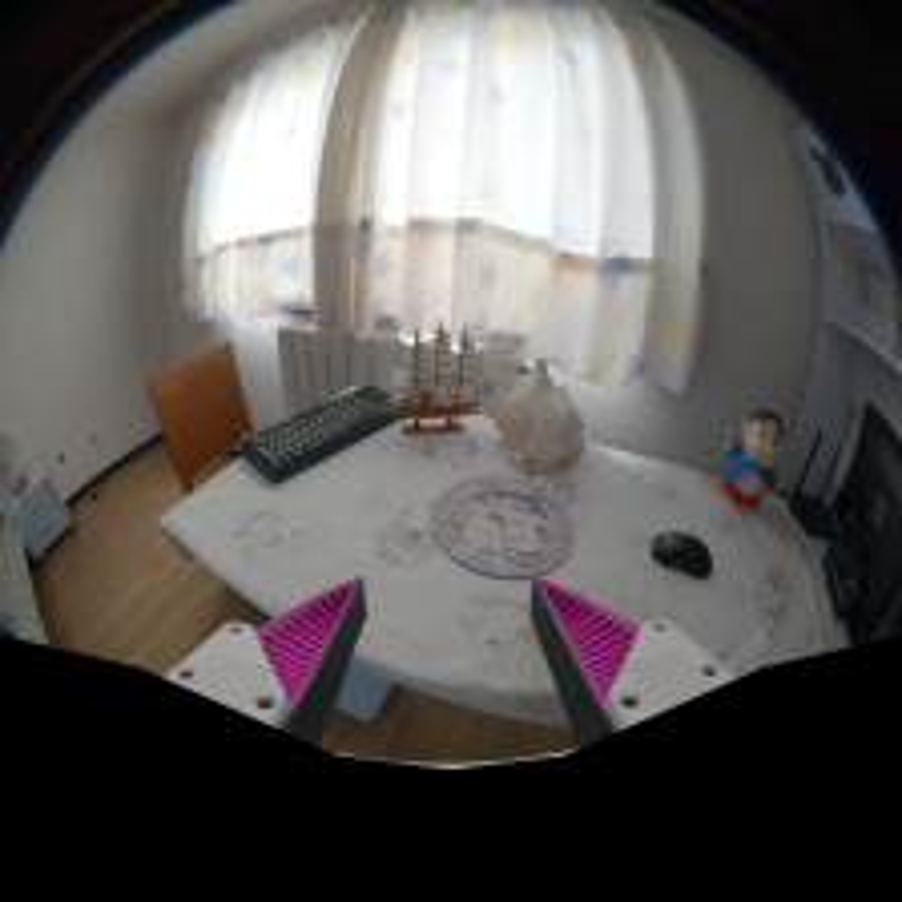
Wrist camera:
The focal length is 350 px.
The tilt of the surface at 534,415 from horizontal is 63°.
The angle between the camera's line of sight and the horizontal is 33°.
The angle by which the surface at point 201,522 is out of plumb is 90°.
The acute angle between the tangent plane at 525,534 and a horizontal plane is 1°.
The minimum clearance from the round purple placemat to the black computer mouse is 13.3 cm.
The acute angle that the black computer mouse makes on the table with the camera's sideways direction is 35°.
